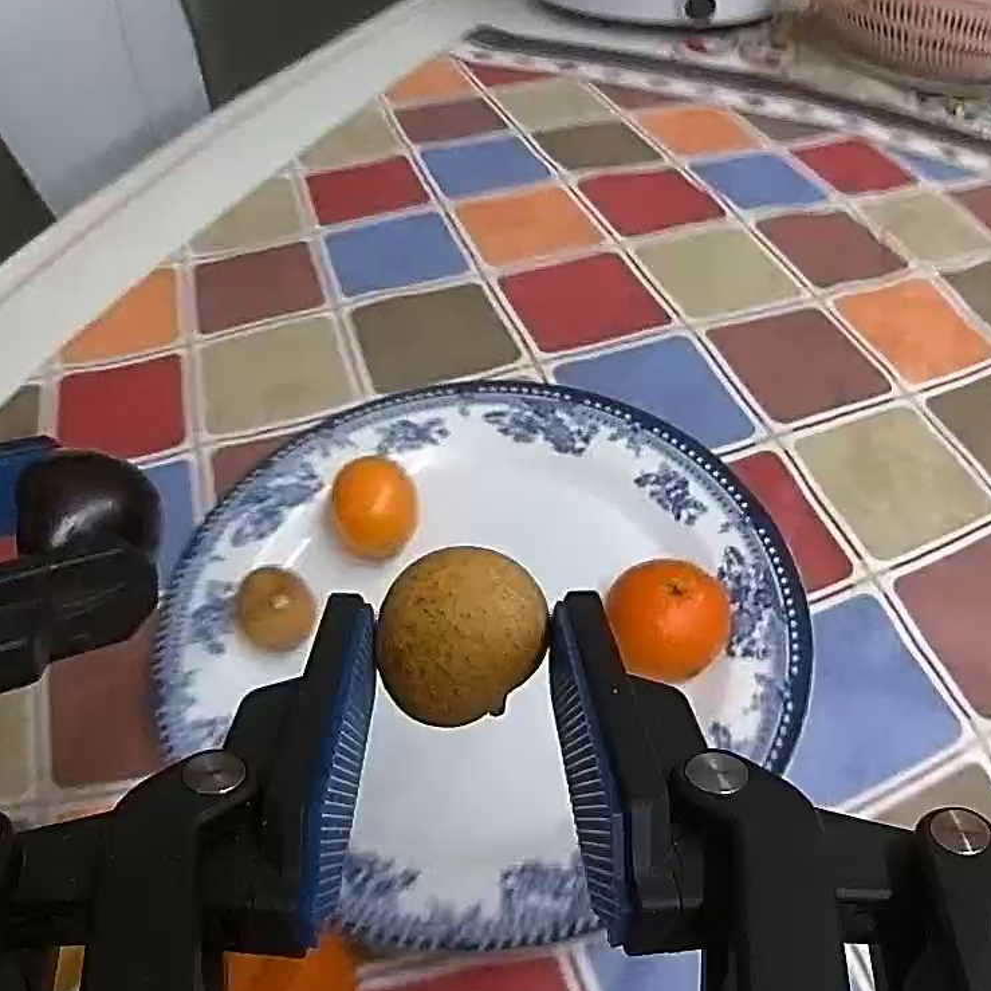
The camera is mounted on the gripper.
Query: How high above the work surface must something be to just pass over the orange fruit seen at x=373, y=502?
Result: 0.030 m
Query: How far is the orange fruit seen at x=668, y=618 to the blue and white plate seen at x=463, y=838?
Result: 0.090 m
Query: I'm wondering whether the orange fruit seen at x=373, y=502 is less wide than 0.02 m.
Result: Nope
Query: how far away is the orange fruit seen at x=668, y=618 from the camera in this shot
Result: 0.237 m
